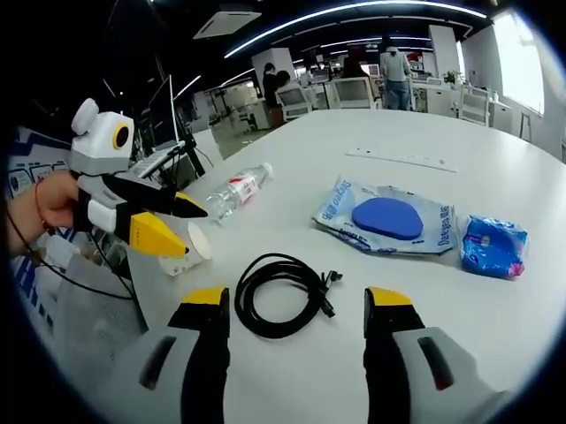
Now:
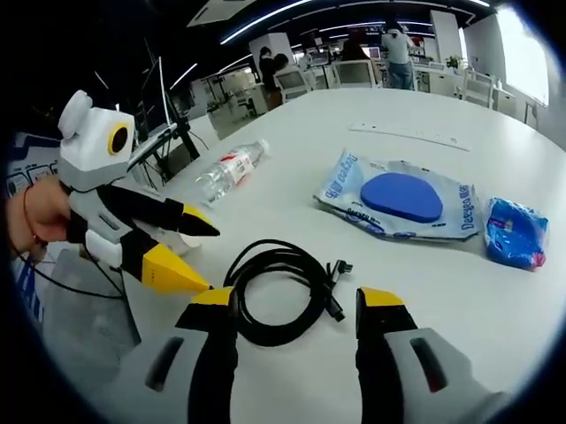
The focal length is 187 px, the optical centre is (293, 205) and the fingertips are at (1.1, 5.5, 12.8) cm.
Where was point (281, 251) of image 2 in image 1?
[284, 263]
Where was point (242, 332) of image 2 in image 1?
[251, 328]
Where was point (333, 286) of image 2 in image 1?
[326, 290]
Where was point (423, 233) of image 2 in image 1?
[403, 249]
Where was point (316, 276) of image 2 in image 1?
[313, 283]
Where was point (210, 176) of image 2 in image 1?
[219, 195]
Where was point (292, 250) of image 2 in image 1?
[293, 262]
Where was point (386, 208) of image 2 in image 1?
[372, 228]
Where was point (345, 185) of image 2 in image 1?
[339, 208]
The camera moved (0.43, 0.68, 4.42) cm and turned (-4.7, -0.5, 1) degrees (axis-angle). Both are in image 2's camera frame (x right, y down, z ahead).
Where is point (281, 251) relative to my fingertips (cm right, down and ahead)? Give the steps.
Match in image 1: (284, 263)
Lens distortion: small
Corrected for the turn = (284, 263) rotated by (4.7, 0.5, -1) degrees = (287, 247)
Disparity in x = 287 - 281 = 6 px, too small to triangulate
Estimated depth ~ 19.5 cm
Right of the camera = (x - centre x) * depth / focal length = (281 - 293) * 19.5 / 187 = -1.3 cm
Down from the camera = (y - centre y) * depth / focal length = (251 - 205) * 19.5 / 187 = 4.8 cm
Offset = (right, down, depth) - fingertips = (-1.3, 4.8, 19.5) - (1.1, 5.5, 12.8) = (-2.4, -0.7, 6.7) cm
Between the fingers? no
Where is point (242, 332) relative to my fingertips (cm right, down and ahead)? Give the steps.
Match in image 1: (251, 328)
Lens distortion: significant, but it mostly cancels in the depth
Corrected for the turn = (251, 328) rotated by (4.7, 0.5, -1) degrees = (257, 308)
Disparity in y = 308 - 332 = -24 px
Pixels from centre = 308 - 205 = 103 px
Depth = (focal length * move down - pixels from centre * move ahead) / disparity = (187 * 0.68 - 103 * 4.42) / (-24) = (127.16 - 455.26) / (-24) = -328.1 / (-24) = 13.7 cm
Right of the camera ~ -4.6 cm
Down from the camera ~ 11.7 cm
Offset = (right, down, depth) - fingertips = (-4.6, 11.7, 13.7) - (1.1, 5.5, 12.8) = (-5.7, 6.2, 0.9) cm
Between the fingers? no
